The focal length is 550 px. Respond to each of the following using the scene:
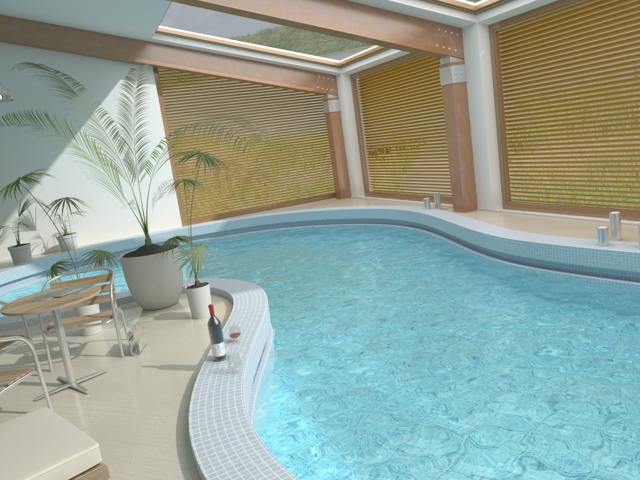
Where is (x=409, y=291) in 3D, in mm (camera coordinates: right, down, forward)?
(1032, 597, 6421)

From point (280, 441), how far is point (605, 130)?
6451 mm

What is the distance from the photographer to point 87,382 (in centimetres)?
435

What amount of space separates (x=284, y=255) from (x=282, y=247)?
708mm

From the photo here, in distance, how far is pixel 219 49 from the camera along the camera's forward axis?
1224 centimetres

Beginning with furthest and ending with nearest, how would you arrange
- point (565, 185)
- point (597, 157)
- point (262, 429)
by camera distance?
point (565, 185), point (597, 157), point (262, 429)

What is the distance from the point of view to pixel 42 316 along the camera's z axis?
6300 mm

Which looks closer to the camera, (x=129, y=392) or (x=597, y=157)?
(x=129, y=392)

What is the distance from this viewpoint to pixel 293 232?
11.7 metres

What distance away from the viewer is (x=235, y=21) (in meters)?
19.4

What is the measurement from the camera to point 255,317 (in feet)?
16.8

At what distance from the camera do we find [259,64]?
1295 centimetres

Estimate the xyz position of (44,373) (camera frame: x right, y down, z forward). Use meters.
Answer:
(-2.33, 1.13, 4.69)

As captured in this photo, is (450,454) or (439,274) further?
(439,274)

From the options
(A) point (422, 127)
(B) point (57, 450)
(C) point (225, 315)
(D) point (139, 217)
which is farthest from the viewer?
(D) point (139, 217)

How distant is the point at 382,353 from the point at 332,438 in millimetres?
1341

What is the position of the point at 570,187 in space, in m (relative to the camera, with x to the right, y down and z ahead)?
(7.07, -1.47, 15.66)

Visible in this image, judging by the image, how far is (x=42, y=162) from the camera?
38.4 ft

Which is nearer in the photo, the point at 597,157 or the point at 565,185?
the point at 597,157

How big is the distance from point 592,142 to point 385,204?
4.87 m

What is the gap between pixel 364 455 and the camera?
3.31 metres

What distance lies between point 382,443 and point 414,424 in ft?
0.94

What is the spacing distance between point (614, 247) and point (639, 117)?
7.77ft
